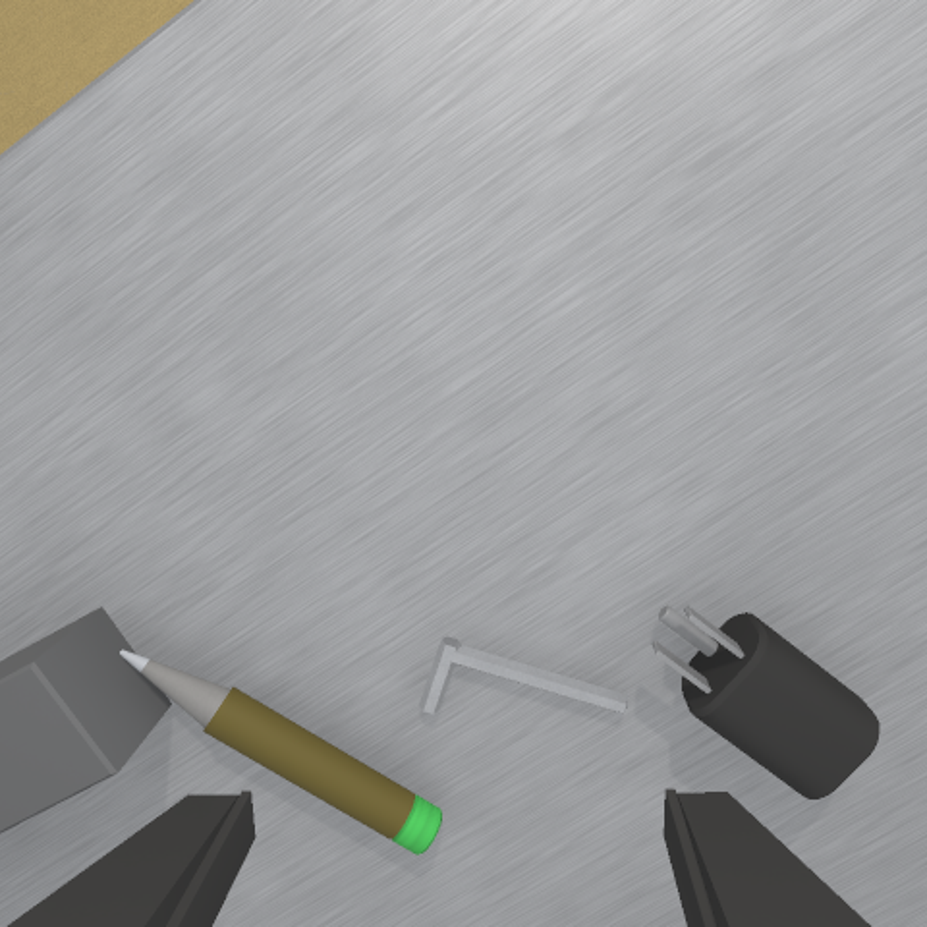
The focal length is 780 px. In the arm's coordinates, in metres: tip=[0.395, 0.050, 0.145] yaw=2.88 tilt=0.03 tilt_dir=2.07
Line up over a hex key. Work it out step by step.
Hex key: pixel (508, 671)
Spot straight below the gripper: (481, 564)
Gap right in the picture ≈ 0.007 m
Gap up in the picture ≈ -0.029 m
Picture right, in the arm's axes = (cos(yaw), sin(yaw)) = (cos(2.88), sin(2.88)) = (-0.966, 0.259)
Picture up, in the arm's axes = (-sin(yaw), cos(yaw)) = (-0.259, -0.966)
Move = gap right × picture right + gap up × picture up = 0.007 × (-0.966, 0.259) + (-0.029) × (-0.259, -0.966) = (0.001, 0.030) m
Goal = tip + move = (0.395, 0.050) + (0.001, 0.030) = (0.396, 0.080) m
Distance to move = √(0.001² + 0.030²) = 0.030 m
Lined up before moving (within 0.02 m)? 0.030 ≥ 0.02, so no
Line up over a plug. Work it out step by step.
Plug: pixel (771, 702)
Spot straight below the gripper: (481, 564)
Gap right in the picture ≈ 0.074 m
Gap up in the picture ≈ -0.028 m
Picture right, in the arm's axes = (cos(yaw), sin(yaw)) = (cos(2.88), sin(2.88)) = (-0.966, 0.259)
Picture up, in the arm's axes = (-sin(yaw), cos(yaw)) = (-0.259, -0.966)
Move = gap right × picture right + gap up × picture up = 0.074 × (-0.966, 0.259) + (-0.028) × (-0.259, -0.966) = (-0.064, 0.046) m
Goal = tip + move = (0.395, 0.050) + (-0.064, 0.046) = (0.331, 0.096) m
Distance to move = √((-0.064)² + 0.046²) = 0.079 m
Lined up before moving (within 0.02 m)? 0.079 ≥ 0.02, so no
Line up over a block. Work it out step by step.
Block: pixel (20, 740)
Spot straight below the gripper: (481, 564)
Gap right in the picture ≈ -0.111 m
Gap up in the picture ≈ -0.030 m
Picture right, in the arm's axes = (cos(yaw), sin(yaw)) = (cos(2.88), sin(2.88)) = (-0.966, 0.259)
Picture up, in the arm's axes = (-sin(yaw), cos(yaw)) = (-0.259, -0.966)
Move = gap right × picture right + gap up × picture up = -0.111 × (-0.966, 0.259) + (-0.030) × (-0.259, -0.966) = (0.115, 0.000) m
Goal = tip + move = (0.395, 0.050) + (0.115, 0.000) = (0.510, 0.050) m
Distance to move = √(0.115² + 0.000²) = 0.115 m
Lined up before moving (within 0.02 m)? 0.115 ≥ 0.02, so no
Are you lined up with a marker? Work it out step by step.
Marker: pixel (298, 756)
Spot straight below the gripper: (481, 564)
Gap right in the picture ≈ -0.051 m
Gap up in the picture ≈ -0.050 m
Picture right, in the arm's axes = (cos(yaw), sin(yaw)) = (cos(2.88), sin(2.88)) = (-0.966, 0.259)
Picture up, in the arm's axes = (-sin(yaw), cos(yaw)) = (-0.259, -0.966)
Move = gap right × picture right + gap up × picture up = -0.051 × (-0.966, 0.259) + (-0.050) × (-0.259, -0.966) = (0.062, 0.035) m
Goal = tip + move = (0.395, 0.050) + (0.062, 0.035) = (0.457, 0.085) m
Distance to move = √(0.062² + 0.035²) = 0.071 m
Lined up (within 0.02 m)? 0.071 ≥ 0.02, so no
